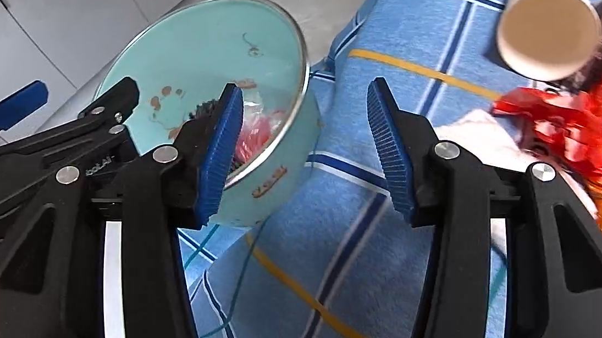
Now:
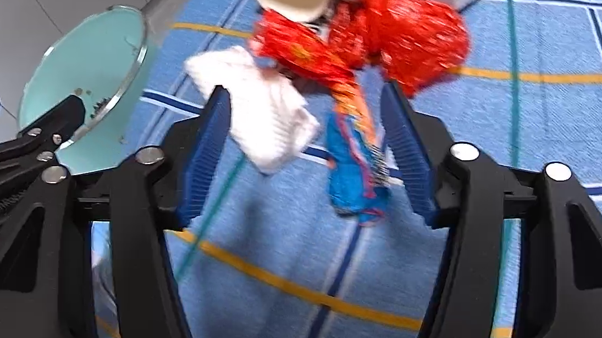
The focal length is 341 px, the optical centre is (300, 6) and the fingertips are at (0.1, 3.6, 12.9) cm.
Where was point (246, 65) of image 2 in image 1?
[514, 147]
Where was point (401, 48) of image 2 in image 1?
out of view
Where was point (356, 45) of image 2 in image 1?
out of view
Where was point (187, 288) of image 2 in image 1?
out of view
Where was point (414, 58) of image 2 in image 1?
out of view
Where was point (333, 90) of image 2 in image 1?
[595, 183]
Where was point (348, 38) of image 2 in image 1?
out of view
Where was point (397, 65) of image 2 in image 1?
out of view
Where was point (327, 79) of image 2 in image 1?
[595, 171]
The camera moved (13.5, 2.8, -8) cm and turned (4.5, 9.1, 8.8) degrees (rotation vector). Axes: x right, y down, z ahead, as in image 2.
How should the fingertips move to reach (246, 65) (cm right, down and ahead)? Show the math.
Match in image 1: (514, 147)
Lens distortion: too large to triangulate
Depth ≈ 22.9 cm
Right of the camera ≈ -3.7 cm
Down from the camera ≈ 4.1 cm
Offset = (right, down, depth) − fingertips = (-3.7, 4.1, 22.9) − (0.1, 3.6, 12.9) = (-3.8, 0.5, 10.0) cm
If I closed now, would that point be between the fingertips? no
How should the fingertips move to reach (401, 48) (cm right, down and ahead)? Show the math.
Match in image 1: out of view, so can't triangulate
Depth ≈ 20.0 cm
Right of the camera ≈ 6.2 cm
Down from the camera ≈ 2.6 cm
Offset = (right, down, depth) − fingertips = (6.2, 2.6, 20.0) − (0.1, 3.6, 12.9) = (6.1, -1.0, 7.1) cm
If I closed now, would that point be between the fingertips? no
